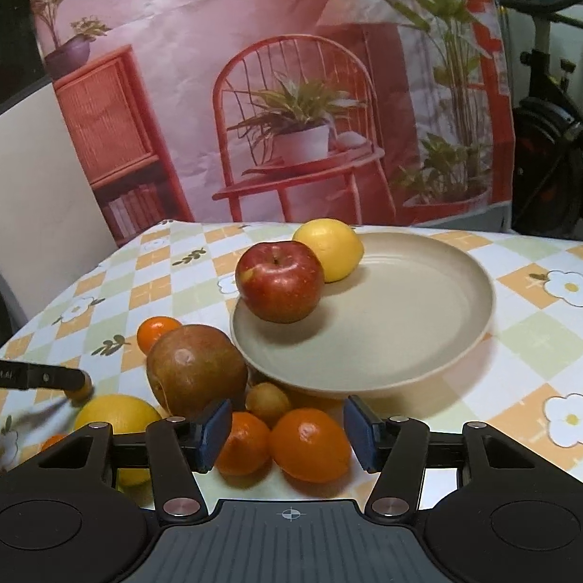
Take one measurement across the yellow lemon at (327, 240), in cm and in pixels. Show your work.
Physical size ≈ 5.6 cm
Opposite edges: (312, 220), (351, 272)
Size in the image = √((351 − 312)² + (272 − 220)²) = 65 px
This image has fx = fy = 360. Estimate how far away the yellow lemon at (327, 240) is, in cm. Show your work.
Depth = focal length × physical size ÷ size in the image = 360 × 5.6 ÷ 65 = 31.0 cm
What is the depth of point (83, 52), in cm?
53.7
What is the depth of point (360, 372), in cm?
22.5
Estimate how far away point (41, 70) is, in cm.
78.4
